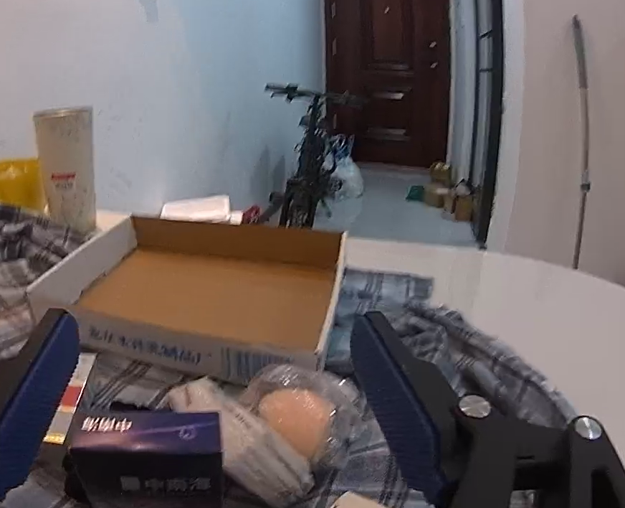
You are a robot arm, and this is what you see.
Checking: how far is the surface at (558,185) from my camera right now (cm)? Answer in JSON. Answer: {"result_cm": 134.6}
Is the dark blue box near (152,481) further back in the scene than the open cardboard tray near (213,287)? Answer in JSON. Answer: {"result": false}
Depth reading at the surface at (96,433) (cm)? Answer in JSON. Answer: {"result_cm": 12.5}
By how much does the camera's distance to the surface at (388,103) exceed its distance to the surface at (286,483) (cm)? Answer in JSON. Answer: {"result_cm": 376.5}
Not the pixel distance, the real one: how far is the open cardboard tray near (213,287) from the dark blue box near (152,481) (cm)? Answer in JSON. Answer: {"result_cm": 28.4}
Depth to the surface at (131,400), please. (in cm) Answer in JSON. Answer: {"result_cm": 26.9}
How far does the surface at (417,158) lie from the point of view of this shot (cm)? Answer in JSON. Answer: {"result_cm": 407.0}
